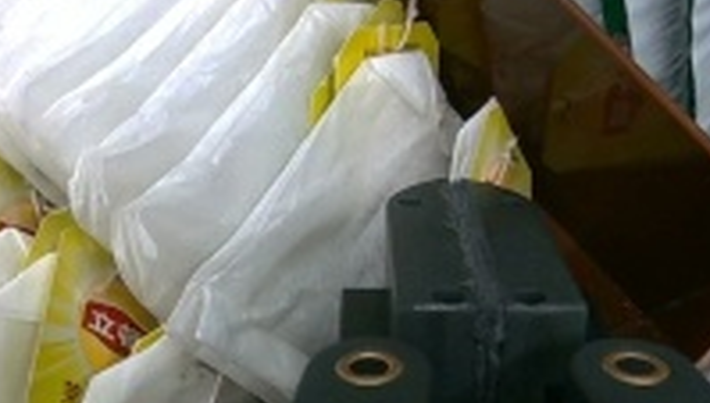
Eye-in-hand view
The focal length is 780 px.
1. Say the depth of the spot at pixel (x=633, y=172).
Looks like 4.2 in.
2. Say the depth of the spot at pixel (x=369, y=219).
Looks like 4.5 in.
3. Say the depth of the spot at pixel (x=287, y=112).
Looks like 4.3 in.
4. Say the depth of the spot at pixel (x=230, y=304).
Looks like 4.1 in.
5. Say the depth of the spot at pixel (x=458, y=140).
Looks like 4.8 in.
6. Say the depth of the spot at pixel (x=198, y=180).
Looks like 4.1 in.
